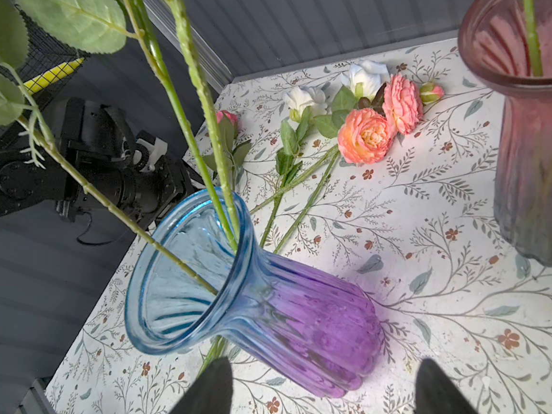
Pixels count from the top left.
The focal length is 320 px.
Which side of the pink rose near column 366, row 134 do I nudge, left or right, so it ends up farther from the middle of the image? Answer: left
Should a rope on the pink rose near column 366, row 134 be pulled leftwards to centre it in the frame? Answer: yes
